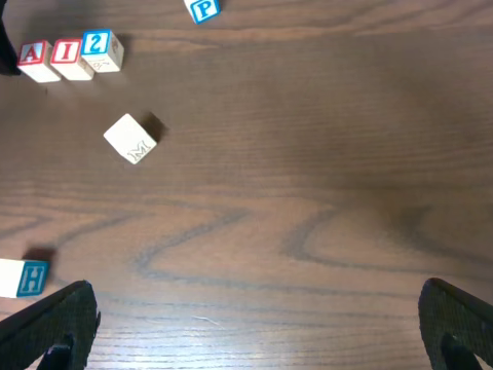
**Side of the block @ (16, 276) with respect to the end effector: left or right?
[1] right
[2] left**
[2]

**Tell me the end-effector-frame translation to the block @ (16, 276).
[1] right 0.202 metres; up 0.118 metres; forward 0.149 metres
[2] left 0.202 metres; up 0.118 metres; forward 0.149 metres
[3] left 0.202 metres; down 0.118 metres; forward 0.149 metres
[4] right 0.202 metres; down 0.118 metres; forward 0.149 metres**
[3]

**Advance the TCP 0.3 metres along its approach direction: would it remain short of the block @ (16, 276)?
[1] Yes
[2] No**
[2]

